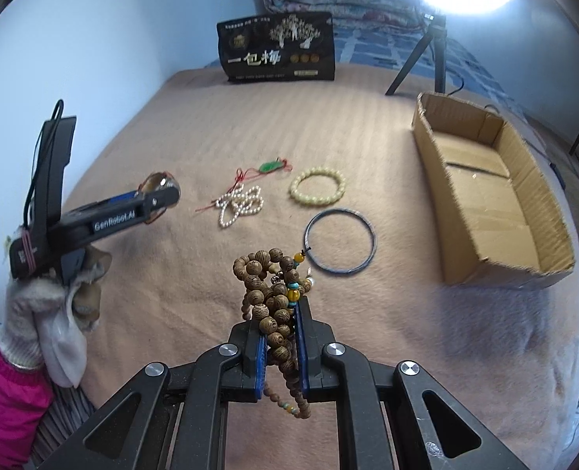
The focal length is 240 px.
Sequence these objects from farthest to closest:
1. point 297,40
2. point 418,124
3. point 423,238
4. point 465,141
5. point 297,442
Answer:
point 297,40 → point 465,141 → point 418,124 → point 423,238 → point 297,442

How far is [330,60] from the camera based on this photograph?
37.5cm

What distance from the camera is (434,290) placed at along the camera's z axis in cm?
19.1

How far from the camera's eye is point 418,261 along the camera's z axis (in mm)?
207

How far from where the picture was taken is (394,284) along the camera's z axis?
0.200m

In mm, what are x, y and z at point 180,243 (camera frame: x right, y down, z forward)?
(-123, 9, 252)

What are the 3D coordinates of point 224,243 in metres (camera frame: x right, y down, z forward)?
(-0.068, 0.009, 0.244)

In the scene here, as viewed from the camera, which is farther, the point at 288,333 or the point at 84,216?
the point at 84,216

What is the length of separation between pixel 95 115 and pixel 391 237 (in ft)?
2.051

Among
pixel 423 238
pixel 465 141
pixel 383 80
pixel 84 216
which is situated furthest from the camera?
pixel 383 80

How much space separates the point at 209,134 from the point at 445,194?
0.344 meters

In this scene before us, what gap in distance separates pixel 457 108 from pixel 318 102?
231mm

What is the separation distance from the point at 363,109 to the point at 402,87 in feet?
0.484

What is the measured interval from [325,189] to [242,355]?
0.219 m

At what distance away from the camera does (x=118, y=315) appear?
0.217 metres

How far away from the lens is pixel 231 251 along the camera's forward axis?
0.238 metres

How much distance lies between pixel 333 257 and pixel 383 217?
70mm

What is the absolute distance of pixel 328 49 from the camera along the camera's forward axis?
35.8 centimetres

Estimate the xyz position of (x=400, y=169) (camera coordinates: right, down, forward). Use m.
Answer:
(0.137, -0.081, 0.268)

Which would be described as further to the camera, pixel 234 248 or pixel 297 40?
pixel 297 40

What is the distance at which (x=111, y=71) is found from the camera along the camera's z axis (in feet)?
1.148

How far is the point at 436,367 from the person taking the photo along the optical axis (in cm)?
15.6
